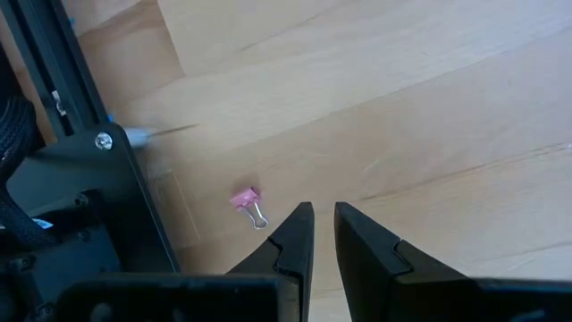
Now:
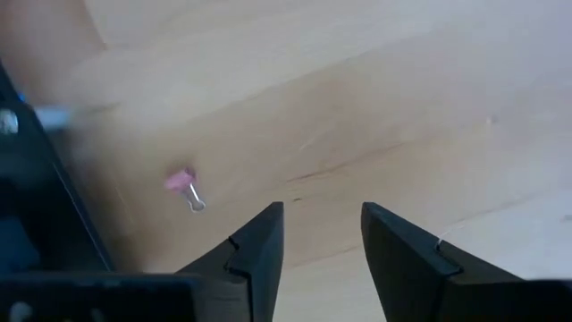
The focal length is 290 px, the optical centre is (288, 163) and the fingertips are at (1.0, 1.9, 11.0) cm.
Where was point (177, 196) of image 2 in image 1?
[242, 213]
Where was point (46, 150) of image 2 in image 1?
[132, 166]
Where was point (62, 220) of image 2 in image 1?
[140, 230]
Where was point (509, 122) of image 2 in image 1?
out of view
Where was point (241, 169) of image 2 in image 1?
[304, 190]
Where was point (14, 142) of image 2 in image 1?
[106, 158]
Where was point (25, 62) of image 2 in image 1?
[118, 87]
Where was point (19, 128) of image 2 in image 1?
[112, 145]
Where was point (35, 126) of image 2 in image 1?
[124, 143]
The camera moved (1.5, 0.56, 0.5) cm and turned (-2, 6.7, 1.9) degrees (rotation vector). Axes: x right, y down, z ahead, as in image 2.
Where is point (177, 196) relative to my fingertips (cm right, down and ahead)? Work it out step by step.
Same point in image 1: (242, 213)
Lens distortion: small
Without the rotation = (242, 213) rotated by (2, -6.7, -1.9) degrees = (208, 206)
Parallax in x = 208 - 177 = 31 px
Pixels from centre = 208 - 288 = -80 px
Depth = (focal length * move right - pixels from centre * move ahead) / parallax = (290 * 1.5 - (-80) * 0.5) / 31 = (435 - (-40)) / 31 = 475 / 31 = 15.3 cm
Right of the camera = (x - centre x) * depth / focal length = (177 - 288) * 15.3 / 290 = -5.9 cm
Down from the camera = (y - centre y) * depth / focal length = (196 - 163) * 15.3 / 290 = 1.7 cm
From the fingertips = (right, down, depth) - fingertips = (-5.9, 1.7, 15.3) - (1.0, 1.9, 11.0) = (-6.9, -0.2, 4.3) cm
Is that point where the fingertips would close? no
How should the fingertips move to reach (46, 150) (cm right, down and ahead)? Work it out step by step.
Same point in image 1: (132, 166)
Lens distortion: small
Without the rotation = (132, 166) rotated by (2, -6.7, -1.9) degrees = (85, 162)
Parallax in x = 85 - 46 = 39 px
Pixels from centre = 85 - 288 = -203 px
Depth = (focal length * move right - pixels from centre * move ahead) / parallax = (290 * 1.5 - (-203) * 0.5) / 39 = (435 - (-101.5)) / 39 = 536.5 / 39 = 13.8 cm
Right of the camera ≈ -11.7 cm
Down from the camera ≈ -0.6 cm
From the fingertips = (right, down, depth) - fingertips = (-11.7, -0.6, 13.8) - (1.0, 1.9, 11.0) = (-12.7, -2.5, 2.8) cm
Is that point where the fingertips would close? no
